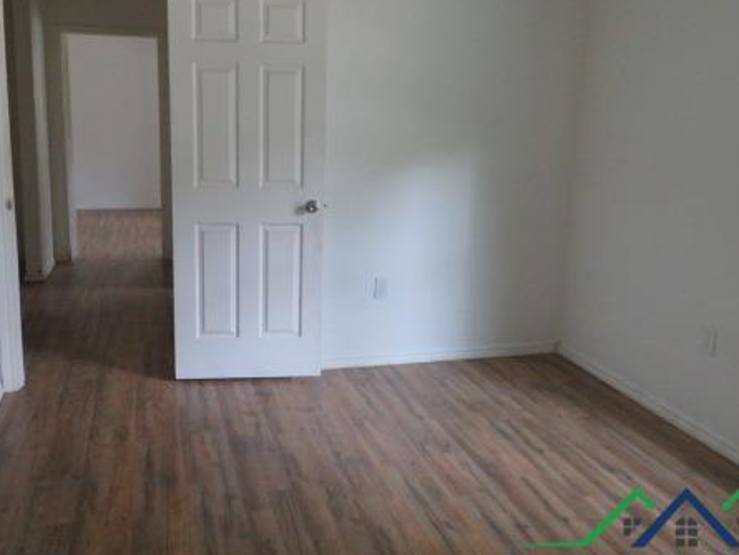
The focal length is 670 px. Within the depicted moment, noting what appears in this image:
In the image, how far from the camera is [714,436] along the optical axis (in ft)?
9.96

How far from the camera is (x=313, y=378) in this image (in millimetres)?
3604

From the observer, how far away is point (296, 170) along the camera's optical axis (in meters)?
3.32

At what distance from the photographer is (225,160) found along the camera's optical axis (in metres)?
3.24

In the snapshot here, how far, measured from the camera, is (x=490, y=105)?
3680 millimetres

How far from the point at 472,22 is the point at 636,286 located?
1.63 meters

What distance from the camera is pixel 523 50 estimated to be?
366 cm

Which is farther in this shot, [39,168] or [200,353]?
[39,168]

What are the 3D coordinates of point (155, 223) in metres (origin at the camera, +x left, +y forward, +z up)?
(2.69, 8.20, 0.68)

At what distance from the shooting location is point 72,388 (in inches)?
131

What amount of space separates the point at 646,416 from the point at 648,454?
0.41 metres

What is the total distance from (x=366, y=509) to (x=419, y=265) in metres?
1.63

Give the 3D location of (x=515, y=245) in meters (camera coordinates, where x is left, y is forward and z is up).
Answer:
(-0.85, 3.92, 0.19)

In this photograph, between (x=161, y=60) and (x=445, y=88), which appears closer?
(x=445, y=88)

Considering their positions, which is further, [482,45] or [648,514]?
[482,45]

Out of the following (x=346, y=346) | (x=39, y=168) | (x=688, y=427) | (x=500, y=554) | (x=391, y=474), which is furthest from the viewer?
(x=39, y=168)

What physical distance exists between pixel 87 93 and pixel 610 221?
743 centimetres

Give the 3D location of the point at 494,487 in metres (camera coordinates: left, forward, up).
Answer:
(-0.47, 2.63, -0.80)

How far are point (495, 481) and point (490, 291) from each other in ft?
4.83

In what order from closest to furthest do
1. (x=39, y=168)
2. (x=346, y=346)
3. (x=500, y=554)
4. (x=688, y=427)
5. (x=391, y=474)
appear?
(x=500, y=554), (x=391, y=474), (x=688, y=427), (x=346, y=346), (x=39, y=168)

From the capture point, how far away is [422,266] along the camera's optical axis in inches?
149

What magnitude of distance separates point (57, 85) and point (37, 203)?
1.13 metres

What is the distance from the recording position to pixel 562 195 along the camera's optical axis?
12.9ft
